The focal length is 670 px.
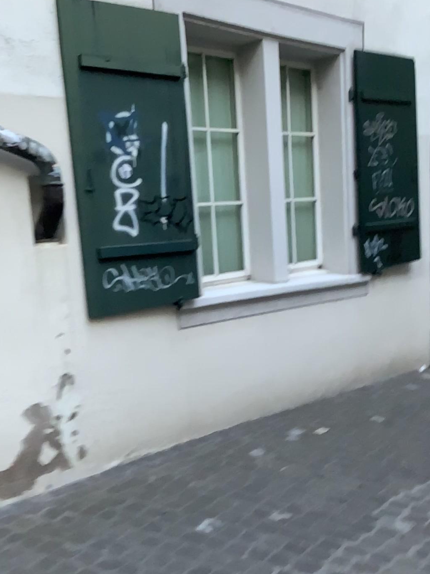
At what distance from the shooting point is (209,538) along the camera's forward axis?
285 centimetres

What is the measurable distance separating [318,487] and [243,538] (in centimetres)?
65

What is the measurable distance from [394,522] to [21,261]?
2154mm

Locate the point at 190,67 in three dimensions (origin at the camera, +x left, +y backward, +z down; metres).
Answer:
(0.17, -4.62, -1.51)

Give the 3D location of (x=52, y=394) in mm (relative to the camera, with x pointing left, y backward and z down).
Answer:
(847, -3481, 557)

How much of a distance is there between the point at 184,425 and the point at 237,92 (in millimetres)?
2311

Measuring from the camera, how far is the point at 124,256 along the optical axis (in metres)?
3.74

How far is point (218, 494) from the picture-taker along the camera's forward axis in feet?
10.8

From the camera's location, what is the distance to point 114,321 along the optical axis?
3.76 meters

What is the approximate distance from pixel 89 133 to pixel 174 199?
2.09ft

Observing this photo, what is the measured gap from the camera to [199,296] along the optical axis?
13.8 feet

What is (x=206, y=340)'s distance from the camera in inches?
168

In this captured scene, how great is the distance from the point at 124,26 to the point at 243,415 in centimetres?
254

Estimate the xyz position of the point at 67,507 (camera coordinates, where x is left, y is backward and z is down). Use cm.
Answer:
(70, -318, 105)

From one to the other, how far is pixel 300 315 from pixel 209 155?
133 centimetres

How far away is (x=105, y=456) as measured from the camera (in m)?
3.73

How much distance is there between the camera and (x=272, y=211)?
183 inches

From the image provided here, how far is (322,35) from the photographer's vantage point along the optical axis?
494 cm
